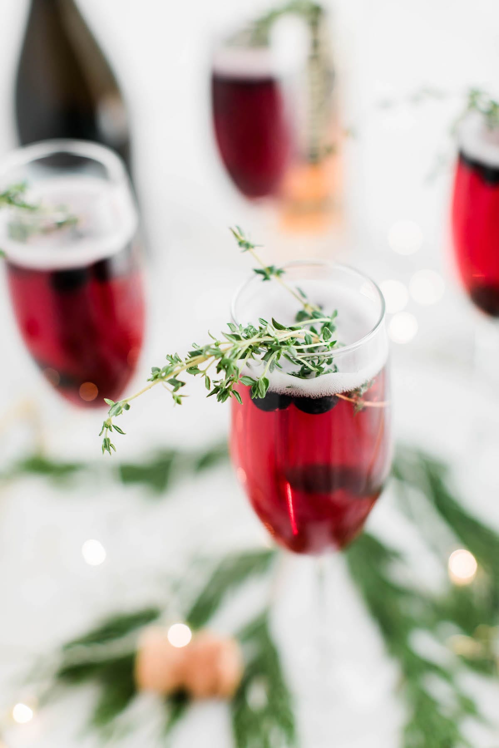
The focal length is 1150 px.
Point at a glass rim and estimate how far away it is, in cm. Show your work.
Location: (331, 267)
Edges: (244, 280), (384, 310)
Apparent span = sqrt((384 - 244)**2 + (310 - 280)**2) = 143 px
True span ~ 6.1 cm
Distance from the camera = focal length * true span / apparent span = 1150 * 6.1 / 143 = 49.1 cm
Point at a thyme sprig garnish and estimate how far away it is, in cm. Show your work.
Location: (247, 355)
Edges: (107, 411), (337, 314)
Apparent span = sqrt((337 - 107)**2 + (411 - 314)**2) = 250 px
True span ~ 9.2 cm
Distance from the camera = focal length * true span / apparent span = 1150 * 9.2 / 250 = 42.3 cm
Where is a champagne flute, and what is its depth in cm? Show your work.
Location: (316, 441)
Edges: (312, 744), (320, 262)
Apparent span = sqrt((320 - 312)**2 + (744 - 262)**2) = 482 px
True span ~ 20.0 cm
Distance from the camera = focal length * true span / apparent span = 1150 * 20.0 / 482 = 47.7 cm
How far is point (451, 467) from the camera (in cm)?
64.0
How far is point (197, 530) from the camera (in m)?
0.628
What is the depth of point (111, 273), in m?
0.564
